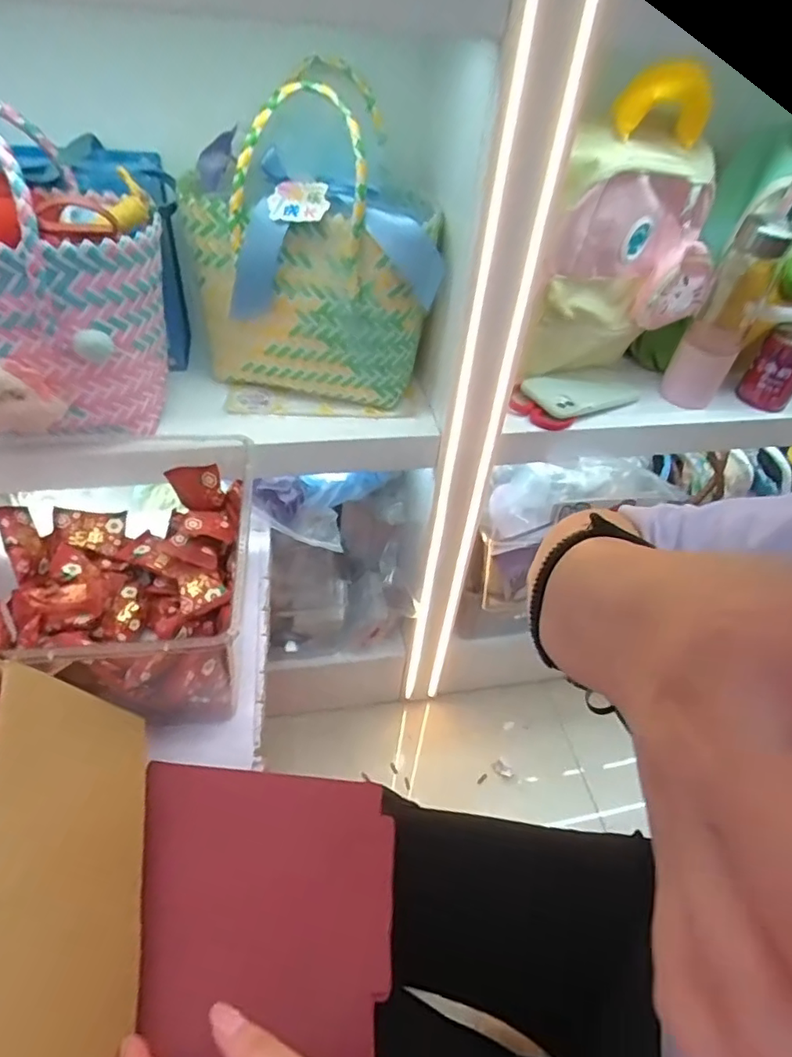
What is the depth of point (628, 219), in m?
0.59
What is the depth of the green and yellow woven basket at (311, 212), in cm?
61.2
